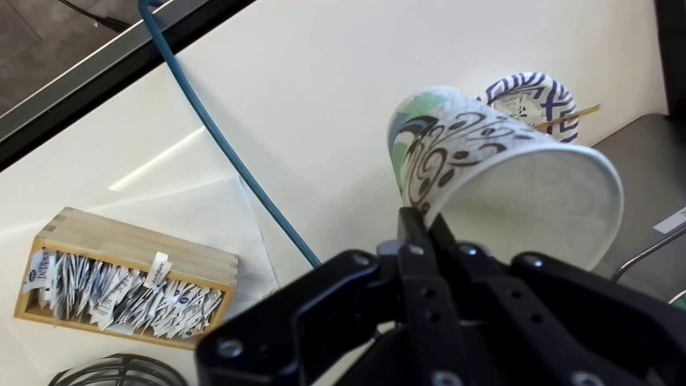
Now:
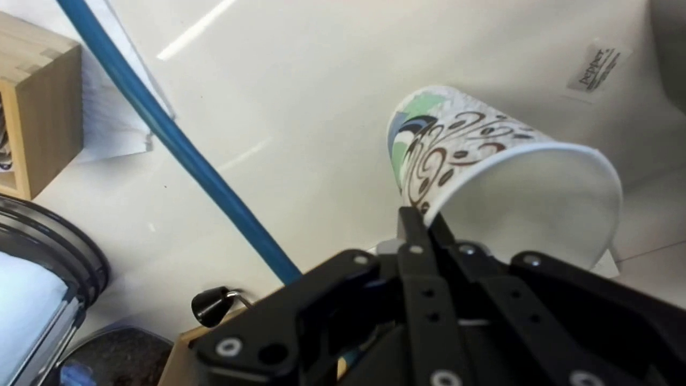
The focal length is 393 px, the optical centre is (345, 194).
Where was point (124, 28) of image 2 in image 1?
[265, 246]
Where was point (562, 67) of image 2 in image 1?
hidden
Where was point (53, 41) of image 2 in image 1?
[229, 256]
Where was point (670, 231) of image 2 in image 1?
hidden
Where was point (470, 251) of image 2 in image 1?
on the gripper
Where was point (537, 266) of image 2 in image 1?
on the gripper
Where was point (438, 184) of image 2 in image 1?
moved
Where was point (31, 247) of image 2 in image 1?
out of view
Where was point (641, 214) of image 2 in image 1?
hidden
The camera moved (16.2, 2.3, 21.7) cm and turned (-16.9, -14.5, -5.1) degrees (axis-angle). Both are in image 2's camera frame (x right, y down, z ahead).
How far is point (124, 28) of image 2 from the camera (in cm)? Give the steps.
Same point in image 1: (265, 246)
Lens distortion: small
Corrected for the turn = (265, 246) rotated by (16.9, 14.5, 5.1) degrees = (367, 126)
Parallax in x = 367 - 124 = 243 px
Pixels from centre = 367 - 345 = 22 px
Depth = (focal length * move right - pixels from centre * move ahead) / parallax = (393 * 16.2 - 22 * 21.7) / 243 = (6366.6 - 477.4) / 243 = 5889.2 / 243 = 24.2 cm
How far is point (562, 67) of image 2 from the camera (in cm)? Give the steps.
Same point in image 1: hidden, so can't triangulate
Estimated depth ≈ 24.8 cm
